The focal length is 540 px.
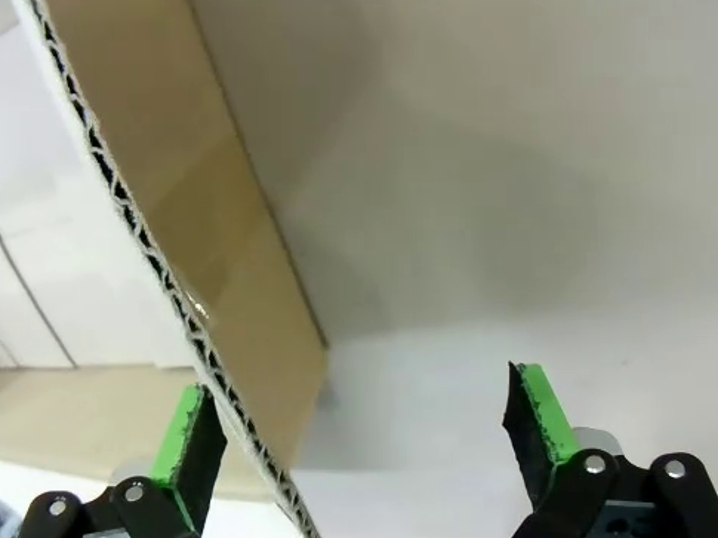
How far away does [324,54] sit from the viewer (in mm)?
227

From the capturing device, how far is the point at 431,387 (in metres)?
0.331

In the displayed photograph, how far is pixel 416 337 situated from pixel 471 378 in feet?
0.150

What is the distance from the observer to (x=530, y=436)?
0.392 feet

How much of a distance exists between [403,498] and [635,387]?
209 millimetres

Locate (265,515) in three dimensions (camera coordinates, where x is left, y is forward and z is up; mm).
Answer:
(47, 252, -125)

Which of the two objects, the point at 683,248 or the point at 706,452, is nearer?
the point at 683,248

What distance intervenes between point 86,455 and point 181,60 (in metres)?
0.251

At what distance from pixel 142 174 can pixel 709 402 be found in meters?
0.348

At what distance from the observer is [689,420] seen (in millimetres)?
306

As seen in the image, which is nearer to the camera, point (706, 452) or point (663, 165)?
point (663, 165)

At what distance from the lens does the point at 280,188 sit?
10.69 inches

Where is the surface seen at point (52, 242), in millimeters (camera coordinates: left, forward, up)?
(205, 322, 18)

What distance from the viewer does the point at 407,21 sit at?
8.34 inches

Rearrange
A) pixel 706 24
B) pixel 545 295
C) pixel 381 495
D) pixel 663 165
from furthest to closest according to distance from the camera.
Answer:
pixel 381 495 → pixel 545 295 → pixel 663 165 → pixel 706 24

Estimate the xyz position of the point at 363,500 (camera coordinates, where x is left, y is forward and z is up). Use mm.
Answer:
(-5, 425, -193)

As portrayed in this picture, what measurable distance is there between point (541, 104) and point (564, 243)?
0.073 m

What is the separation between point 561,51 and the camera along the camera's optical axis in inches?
8.05

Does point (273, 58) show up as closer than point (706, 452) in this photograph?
Yes

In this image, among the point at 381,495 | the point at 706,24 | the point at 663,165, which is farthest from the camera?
the point at 381,495

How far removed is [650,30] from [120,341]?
376 mm

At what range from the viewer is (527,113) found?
224 mm

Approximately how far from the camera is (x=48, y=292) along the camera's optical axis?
354 mm
